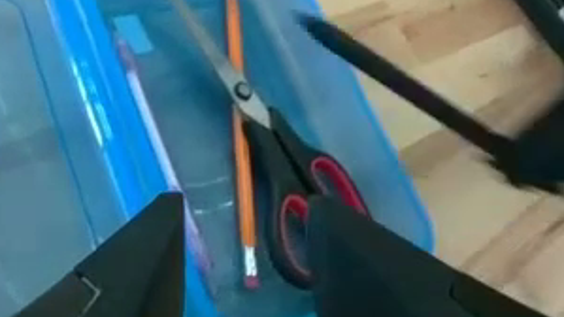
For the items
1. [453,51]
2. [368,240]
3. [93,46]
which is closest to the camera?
[368,240]

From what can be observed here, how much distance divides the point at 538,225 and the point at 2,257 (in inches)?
13.44

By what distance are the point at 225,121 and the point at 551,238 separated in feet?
0.78

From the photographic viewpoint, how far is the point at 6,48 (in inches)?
12.02

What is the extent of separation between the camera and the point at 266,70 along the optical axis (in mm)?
378

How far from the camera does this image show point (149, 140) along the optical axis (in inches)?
11.55

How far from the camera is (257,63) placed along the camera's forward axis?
0.38m

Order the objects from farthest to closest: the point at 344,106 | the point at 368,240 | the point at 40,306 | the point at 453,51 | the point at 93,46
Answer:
the point at 453,51 → the point at 344,106 → the point at 93,46 → the point at 368,240 → the point at 40,306

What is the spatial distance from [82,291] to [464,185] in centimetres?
37.9

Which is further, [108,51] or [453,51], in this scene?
[453,51]

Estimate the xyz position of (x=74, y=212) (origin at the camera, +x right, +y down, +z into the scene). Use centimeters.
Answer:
(-10.3, 2.7, 29.3)

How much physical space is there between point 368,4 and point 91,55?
0.763 feet

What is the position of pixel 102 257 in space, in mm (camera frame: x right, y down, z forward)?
(-23, 13, 77)

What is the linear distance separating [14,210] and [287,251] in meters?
0.14

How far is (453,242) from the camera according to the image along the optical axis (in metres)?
0.39

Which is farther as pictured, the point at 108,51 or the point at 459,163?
the point at 459,163

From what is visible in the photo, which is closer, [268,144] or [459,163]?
[268,144]

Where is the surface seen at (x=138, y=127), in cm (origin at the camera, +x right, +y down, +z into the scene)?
(-6.9, -1.5, 28.8)

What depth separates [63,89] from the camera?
301 millimetres

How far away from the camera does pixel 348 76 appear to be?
0.36 metres

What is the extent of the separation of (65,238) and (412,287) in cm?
24.5

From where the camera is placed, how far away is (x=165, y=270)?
7.7 centimetres

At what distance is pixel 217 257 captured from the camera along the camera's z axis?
31.8cm
